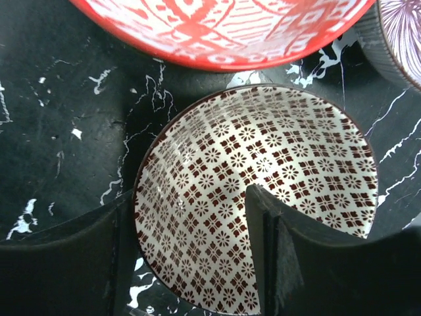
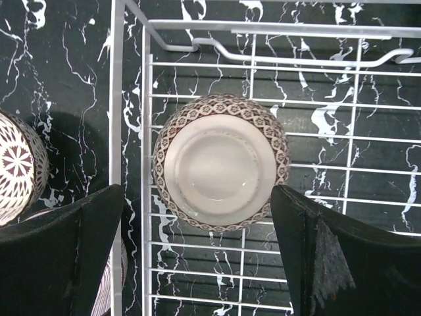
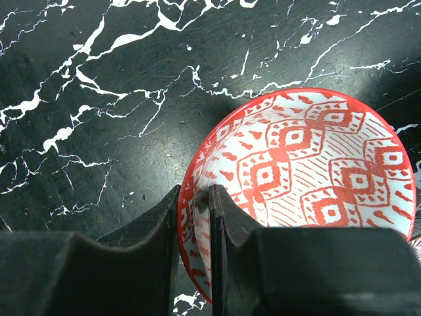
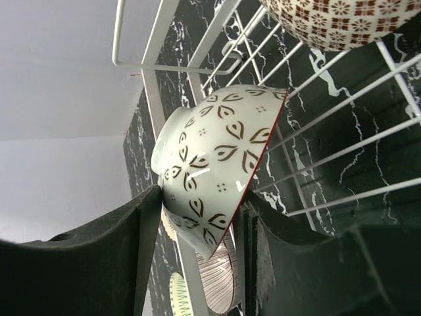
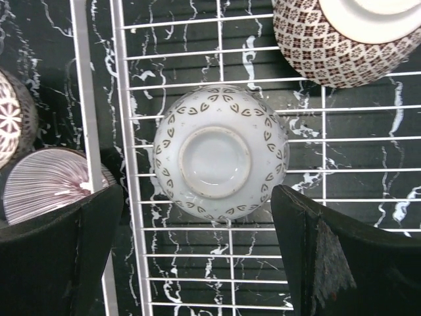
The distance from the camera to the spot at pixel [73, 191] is 28 cm.
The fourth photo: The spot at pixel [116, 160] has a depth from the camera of 94 cm.
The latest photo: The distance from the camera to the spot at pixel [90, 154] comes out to 17 cm.
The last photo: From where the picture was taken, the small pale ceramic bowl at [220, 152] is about 17 cm away.
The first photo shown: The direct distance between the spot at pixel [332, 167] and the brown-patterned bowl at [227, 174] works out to 6 cm.
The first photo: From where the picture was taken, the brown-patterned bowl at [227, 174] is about 16 cm away.
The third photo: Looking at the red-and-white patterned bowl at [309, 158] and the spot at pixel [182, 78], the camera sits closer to the red-and-white patterned bowl at [309, 158].
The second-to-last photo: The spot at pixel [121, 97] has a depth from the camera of 72 cm.
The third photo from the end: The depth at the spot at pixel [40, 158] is 21 cm.
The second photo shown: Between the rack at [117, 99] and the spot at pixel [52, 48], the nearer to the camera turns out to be the rack at [117, 99].
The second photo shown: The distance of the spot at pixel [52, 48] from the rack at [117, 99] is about 17 cm.
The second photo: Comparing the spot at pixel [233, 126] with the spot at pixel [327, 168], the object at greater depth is the spot at pixel [327, 168].
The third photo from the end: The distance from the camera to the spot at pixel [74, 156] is 20 cm.
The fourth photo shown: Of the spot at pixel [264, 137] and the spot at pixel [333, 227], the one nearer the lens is the spot at pixel [264, 137].
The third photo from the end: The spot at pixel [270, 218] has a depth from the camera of 16 cm.
